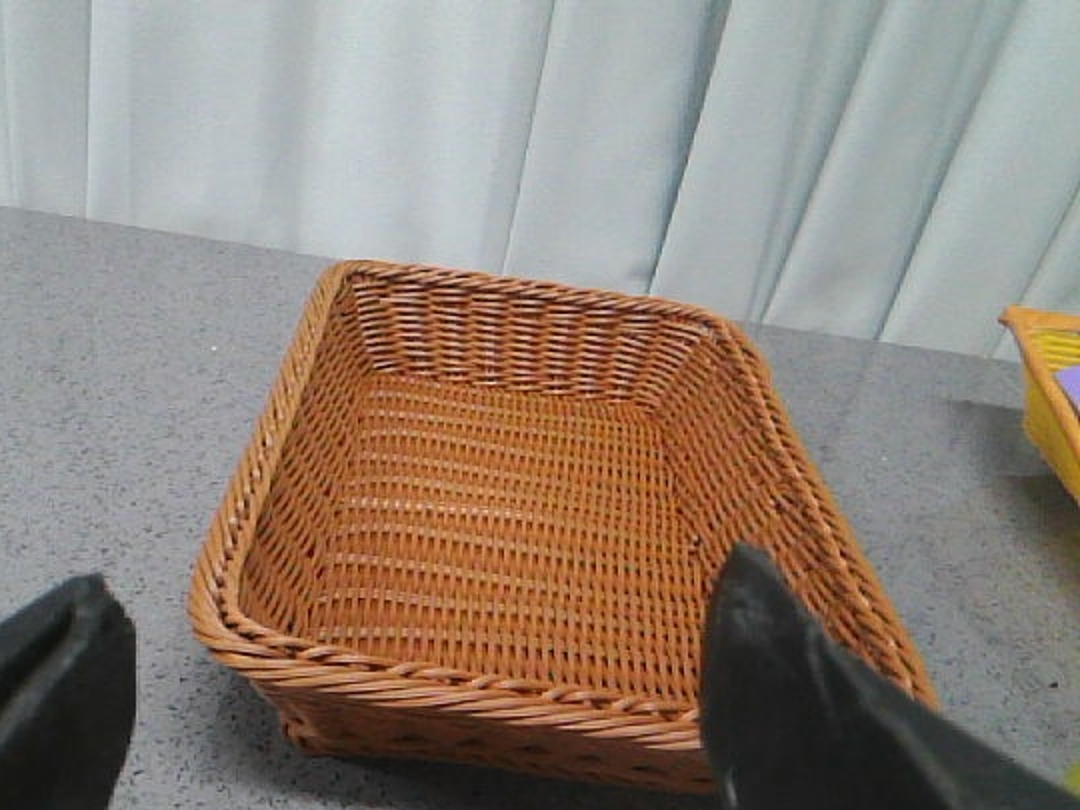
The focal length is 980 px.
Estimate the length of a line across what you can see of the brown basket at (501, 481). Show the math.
Physical size ≈ 24.4 cm
Edge pixels: (227, 495), (867, 562)
Apparent size = sqrt((867 - 227)^2 + (562 - 495)^2) = 643 px
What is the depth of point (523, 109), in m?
0.694
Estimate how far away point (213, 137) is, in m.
0.712
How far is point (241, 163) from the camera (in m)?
0.723
